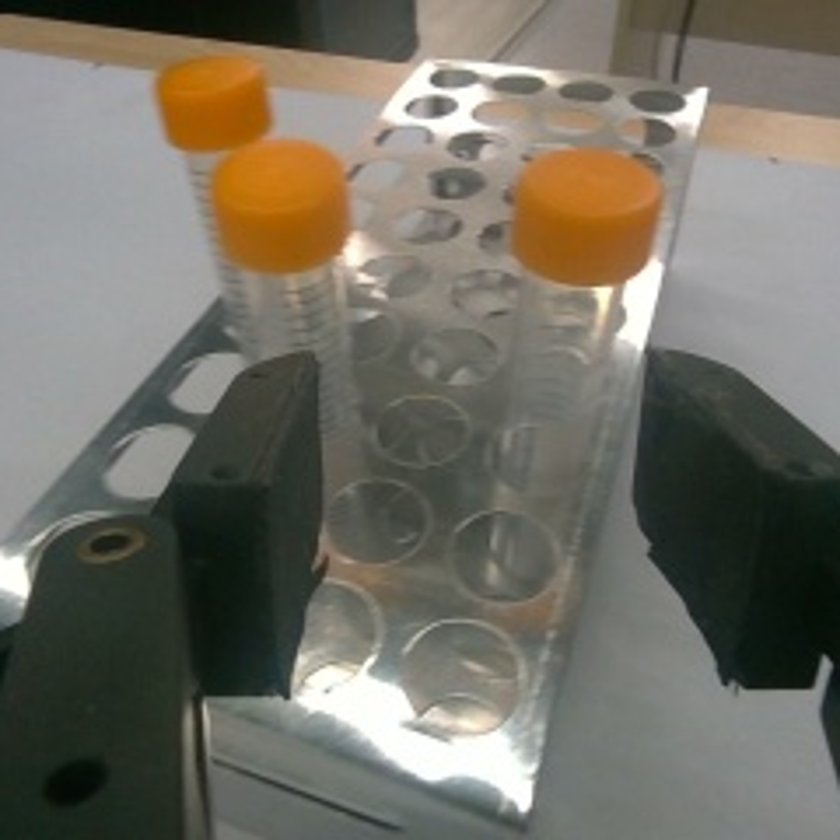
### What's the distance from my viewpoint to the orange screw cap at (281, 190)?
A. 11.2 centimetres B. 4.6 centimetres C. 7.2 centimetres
A

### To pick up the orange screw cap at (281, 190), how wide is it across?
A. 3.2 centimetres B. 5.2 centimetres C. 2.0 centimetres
C

